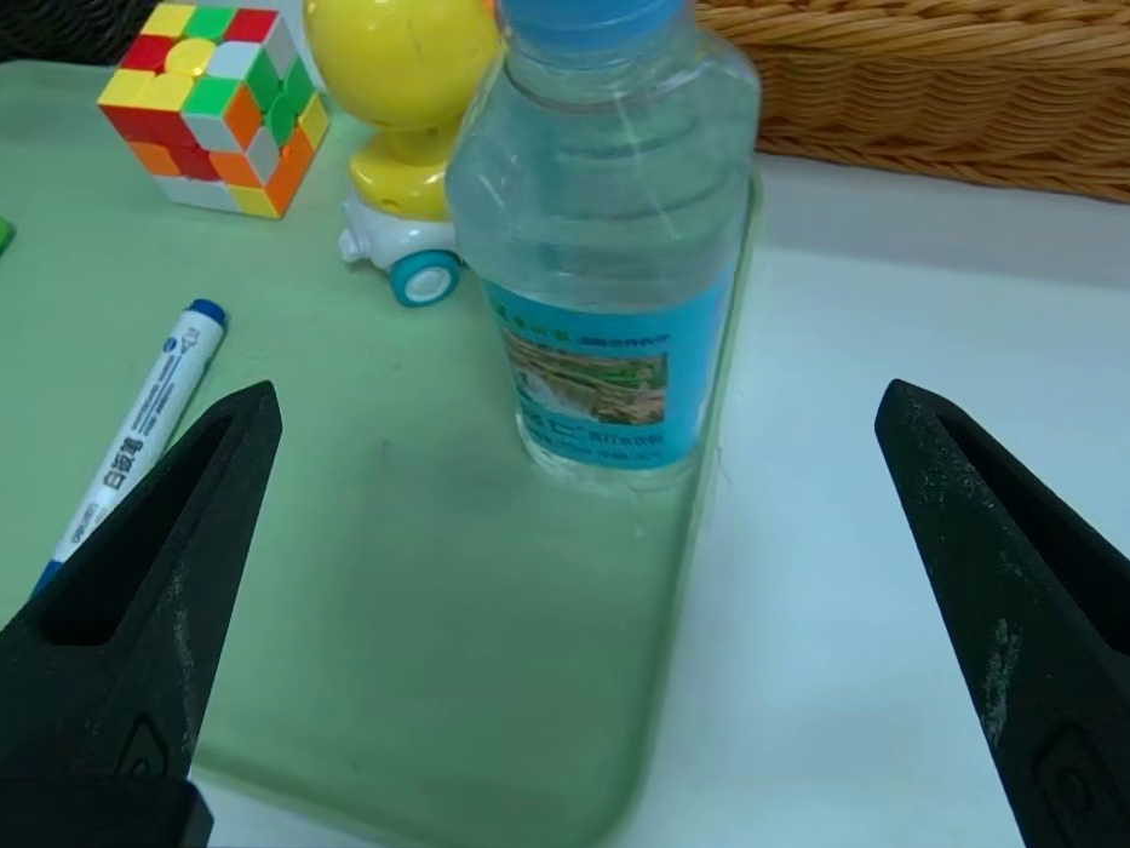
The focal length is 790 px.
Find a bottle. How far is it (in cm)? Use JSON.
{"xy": [601, 171], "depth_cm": 13.7}
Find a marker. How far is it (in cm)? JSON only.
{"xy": [191, 343], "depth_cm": 28.3}
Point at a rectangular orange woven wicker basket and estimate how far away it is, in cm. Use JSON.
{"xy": [1101, 98], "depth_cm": 23.0}
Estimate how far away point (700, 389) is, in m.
0.200
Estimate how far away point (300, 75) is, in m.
0.312
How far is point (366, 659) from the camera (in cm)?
24.0
